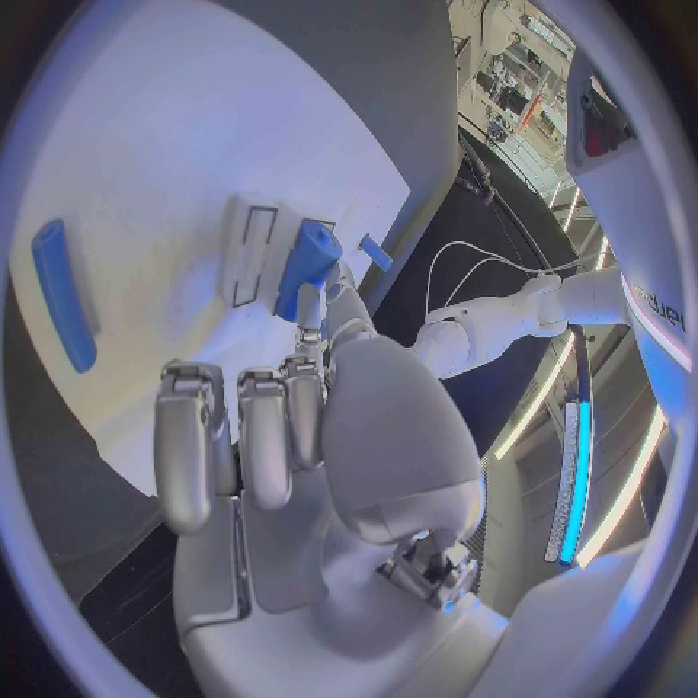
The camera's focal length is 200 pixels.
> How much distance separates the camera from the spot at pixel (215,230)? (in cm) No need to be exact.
About 8 cm.
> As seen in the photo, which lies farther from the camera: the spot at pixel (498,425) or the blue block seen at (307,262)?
The spot at pixel (498,425).
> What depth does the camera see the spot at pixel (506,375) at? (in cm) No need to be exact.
About 83 cm.
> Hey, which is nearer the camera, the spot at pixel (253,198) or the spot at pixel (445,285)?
The spot at pixel (253,198).
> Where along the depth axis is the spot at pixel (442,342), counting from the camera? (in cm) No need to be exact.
About 33 cm.
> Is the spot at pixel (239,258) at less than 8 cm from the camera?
No.
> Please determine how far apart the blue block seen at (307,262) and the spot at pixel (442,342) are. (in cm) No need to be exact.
About 29 cm.
